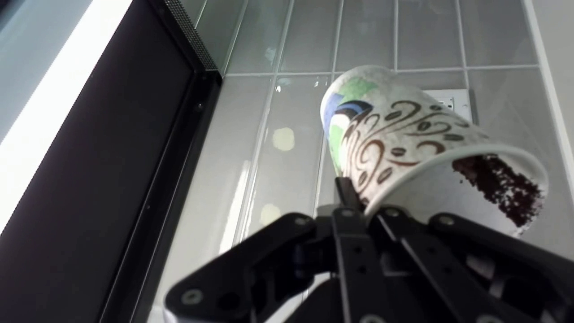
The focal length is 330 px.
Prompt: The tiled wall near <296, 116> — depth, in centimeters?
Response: approximately 55.3 cm

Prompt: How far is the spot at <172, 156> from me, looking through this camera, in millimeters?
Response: approximately 519 mm

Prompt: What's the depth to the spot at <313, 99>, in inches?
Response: approximately 22.2 in

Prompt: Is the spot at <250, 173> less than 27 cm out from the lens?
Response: no

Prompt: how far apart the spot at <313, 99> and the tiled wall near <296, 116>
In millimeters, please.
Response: approximately 43 mm

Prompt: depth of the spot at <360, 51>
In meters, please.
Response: approximately 0.592 m

